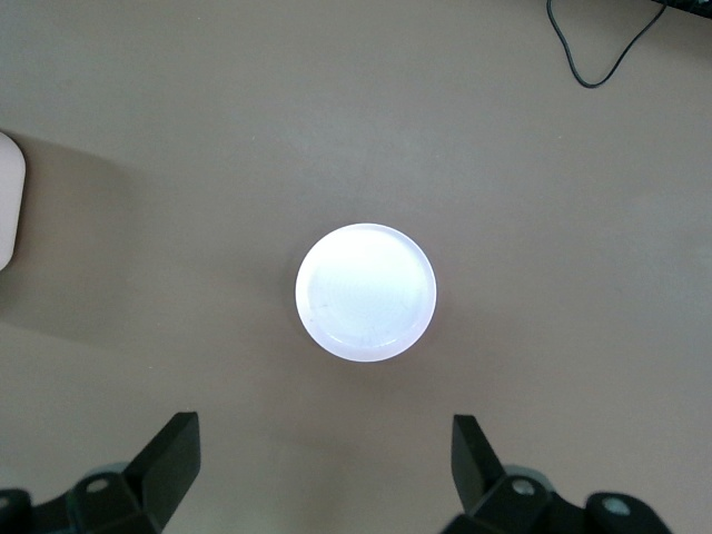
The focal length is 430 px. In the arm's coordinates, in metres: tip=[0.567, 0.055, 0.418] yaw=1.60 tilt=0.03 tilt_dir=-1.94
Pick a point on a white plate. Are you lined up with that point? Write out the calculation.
White plate: pixel (364, 292)
Spot straight below the gripper: (355, 280)
Error right in the image ≈ 0.012 m
Error up in the image ≈ -0.014 m
Image right, in the arm's axes = (cos(yaw), sin(yaw)) = (cos(1.60), sin(1.60)) = (-0.029, 1.000)
Image up, in the arm's axes = (-sin(yaw), cos(yaw)) = (-1.000, -0.029)
Move = error right · image right + error up · image up = 0.012 · (-0.029, 1.000) + (-0.014) · (-1.000, -0.029) = (0.014, 0.012) m
Goal = tip + move = (0.567, 0.055) + (0.014, 0.012) = (0.581, 0.067) m
Length of the move = √(0.014² + 0.012²) = 0.018 m
Lined up (within 0.02 m)? 0.018 < 0.02, so yes
